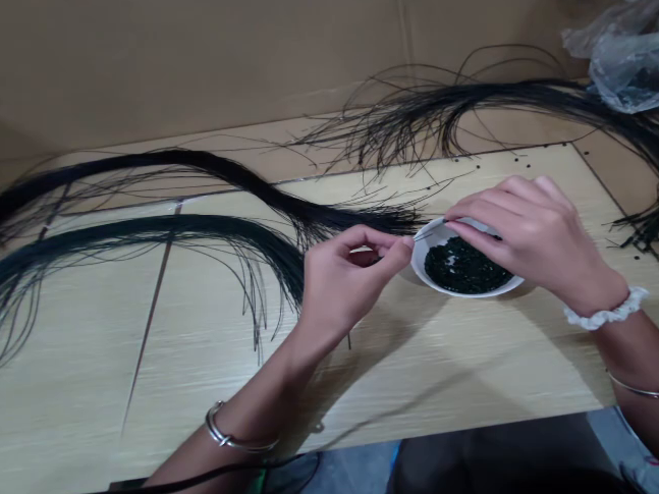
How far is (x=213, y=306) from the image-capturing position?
0.394m

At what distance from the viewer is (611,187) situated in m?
0.312

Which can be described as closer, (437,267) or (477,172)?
(437,267)

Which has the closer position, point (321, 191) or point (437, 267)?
point (437, 267)

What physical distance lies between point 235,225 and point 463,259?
28.9 centimetres

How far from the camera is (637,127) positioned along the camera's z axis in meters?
0.340

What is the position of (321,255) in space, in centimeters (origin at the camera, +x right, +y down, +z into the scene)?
(-0.3, 0.8, 24.2)

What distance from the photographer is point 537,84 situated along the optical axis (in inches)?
17.15

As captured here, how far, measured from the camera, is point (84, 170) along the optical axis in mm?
585

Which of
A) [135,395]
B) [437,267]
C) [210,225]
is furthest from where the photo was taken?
[210,225]

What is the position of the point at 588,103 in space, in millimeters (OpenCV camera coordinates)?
(375, -283, 386)

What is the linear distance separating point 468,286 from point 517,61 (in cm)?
45.8

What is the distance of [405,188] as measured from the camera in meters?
0.406

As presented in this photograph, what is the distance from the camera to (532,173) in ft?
1.190

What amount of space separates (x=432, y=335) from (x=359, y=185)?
0.263 m

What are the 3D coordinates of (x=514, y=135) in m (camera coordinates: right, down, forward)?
(0.256, -0.208, 0.395)

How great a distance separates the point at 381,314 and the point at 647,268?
0.934 feet

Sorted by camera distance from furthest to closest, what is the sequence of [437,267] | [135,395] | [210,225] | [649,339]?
[210,225] → [135,395] → [437,267] → [649,339]

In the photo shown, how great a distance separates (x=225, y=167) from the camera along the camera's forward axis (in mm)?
501

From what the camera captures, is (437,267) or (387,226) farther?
(387,226)

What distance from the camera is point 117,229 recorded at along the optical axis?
0.508 meters

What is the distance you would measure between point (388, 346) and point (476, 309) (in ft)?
0.323

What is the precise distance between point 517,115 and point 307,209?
35.4cm
